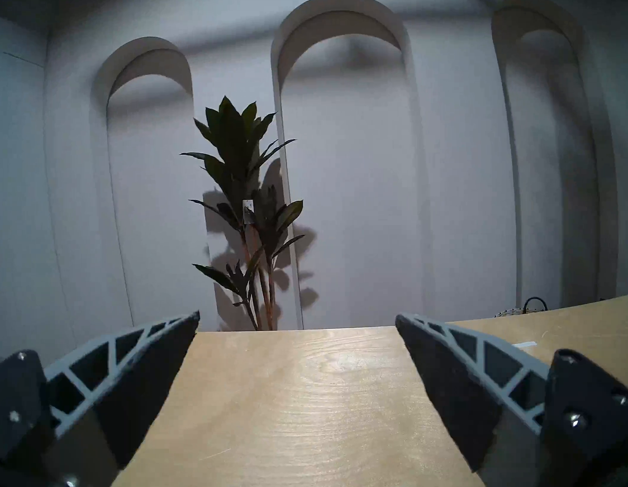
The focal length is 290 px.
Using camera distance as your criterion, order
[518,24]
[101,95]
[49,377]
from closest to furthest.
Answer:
1. [49,377]
2. [518,24]
3. [101,95]

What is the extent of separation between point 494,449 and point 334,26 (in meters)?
2.163

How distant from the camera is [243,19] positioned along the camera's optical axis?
5.023 ft

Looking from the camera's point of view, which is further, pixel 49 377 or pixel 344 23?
pixel 344 23

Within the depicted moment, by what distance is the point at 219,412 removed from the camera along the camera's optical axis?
311 millimetres

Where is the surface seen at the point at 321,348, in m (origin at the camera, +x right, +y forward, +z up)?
(0.012, 0.445, -0.163)

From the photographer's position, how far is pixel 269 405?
1.043ft

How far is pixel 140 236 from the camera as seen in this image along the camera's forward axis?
1950mm

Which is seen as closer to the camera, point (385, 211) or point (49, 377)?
point (49, 377)

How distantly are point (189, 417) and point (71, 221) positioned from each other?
85.49 inches

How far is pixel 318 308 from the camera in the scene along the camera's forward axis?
6.317ft

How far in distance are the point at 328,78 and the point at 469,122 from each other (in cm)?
88.4

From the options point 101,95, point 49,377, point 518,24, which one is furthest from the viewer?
point 101,95

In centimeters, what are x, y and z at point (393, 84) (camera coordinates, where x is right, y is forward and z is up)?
(49.8, 170.5, 98.1)

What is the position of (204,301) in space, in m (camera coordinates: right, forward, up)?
(-0.765, 1.966, -0.408)

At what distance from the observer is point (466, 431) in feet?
0.236

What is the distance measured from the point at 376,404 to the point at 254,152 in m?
1.468

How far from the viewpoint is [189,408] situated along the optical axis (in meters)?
0.319

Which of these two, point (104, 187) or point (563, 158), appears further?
point (104, 187)

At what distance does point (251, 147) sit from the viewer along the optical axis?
144.1 centimetres

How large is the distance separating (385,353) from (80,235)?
2215 mm

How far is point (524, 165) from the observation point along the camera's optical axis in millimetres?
1694

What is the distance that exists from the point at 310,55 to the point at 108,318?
88.78 inches
